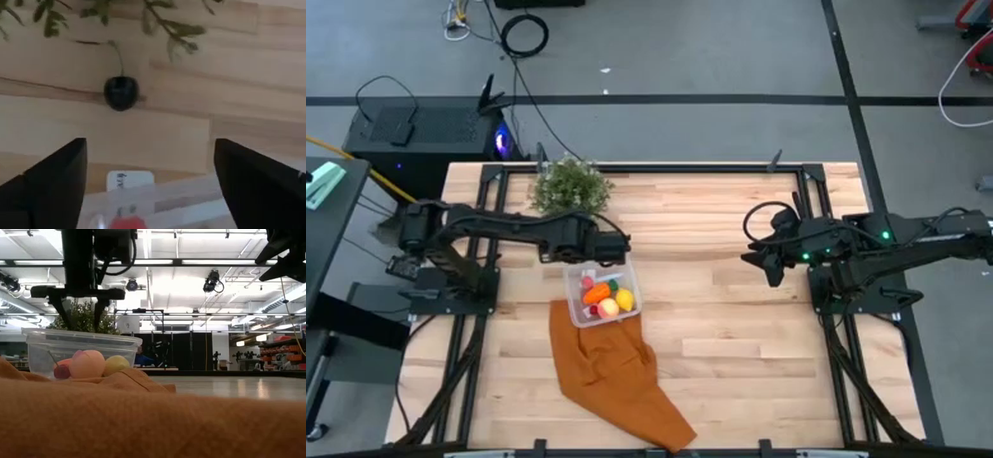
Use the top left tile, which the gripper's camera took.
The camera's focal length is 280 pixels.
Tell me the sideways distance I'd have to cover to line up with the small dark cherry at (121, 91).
left by 1.4 cm
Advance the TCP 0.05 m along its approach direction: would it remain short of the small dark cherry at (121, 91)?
yes
